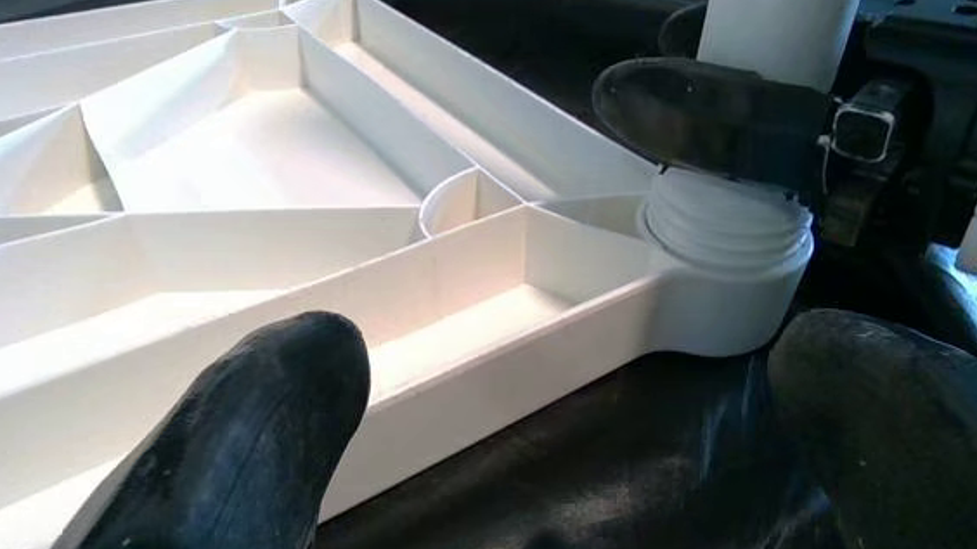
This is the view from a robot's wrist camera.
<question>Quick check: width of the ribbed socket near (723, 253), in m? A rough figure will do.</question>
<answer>approx. 0.02 m</answer>
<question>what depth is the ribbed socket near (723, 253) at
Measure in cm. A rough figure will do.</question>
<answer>approx. 19 cm</answer>
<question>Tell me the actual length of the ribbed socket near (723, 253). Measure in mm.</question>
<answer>approx. 47 mm</answer>
